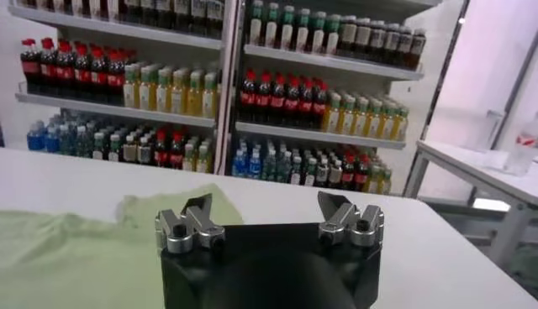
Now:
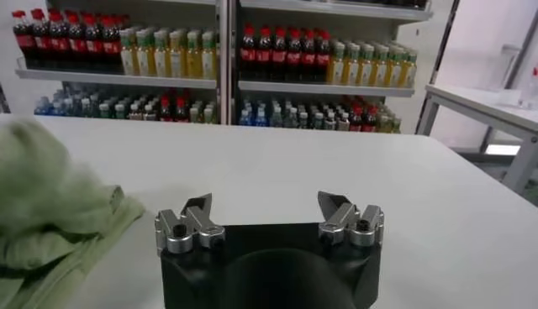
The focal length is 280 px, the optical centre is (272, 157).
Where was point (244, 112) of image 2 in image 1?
[238, 152]
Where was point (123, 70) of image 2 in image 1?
[123, 102]
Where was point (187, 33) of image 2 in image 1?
[190, 73]
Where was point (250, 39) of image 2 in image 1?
[251, 84]
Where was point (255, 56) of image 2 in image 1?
[255, 100]
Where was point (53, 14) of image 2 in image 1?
[62, 44]
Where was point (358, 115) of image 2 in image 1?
[351, 163]
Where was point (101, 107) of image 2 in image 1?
[96, 135]
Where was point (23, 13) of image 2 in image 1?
[33, 42]
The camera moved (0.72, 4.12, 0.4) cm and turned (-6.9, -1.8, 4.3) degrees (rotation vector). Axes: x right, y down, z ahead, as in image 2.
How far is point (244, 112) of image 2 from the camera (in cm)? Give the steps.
Match in image 1: (238, 152)
Lens distortion: small
Without the rotation = (238, 152) rotated by (6.9, 1.8, -4.3) degrees = (245, 120)
Parallax in y = 120 - 112 = 8 px, too small to triangulate
Depth by eye ≈ 139.8 cm
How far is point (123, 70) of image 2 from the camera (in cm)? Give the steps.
Match in image 1: (123, 102)
Lens distortion: small
Without the rotation = (123, 102) rotated by (6.9, 1.8, -4.3) degrees = (125, 79)
Parallax in y = 79 - 70 = 9 px, too small to triangulate
Depth by eye ≈ 129.6 cm
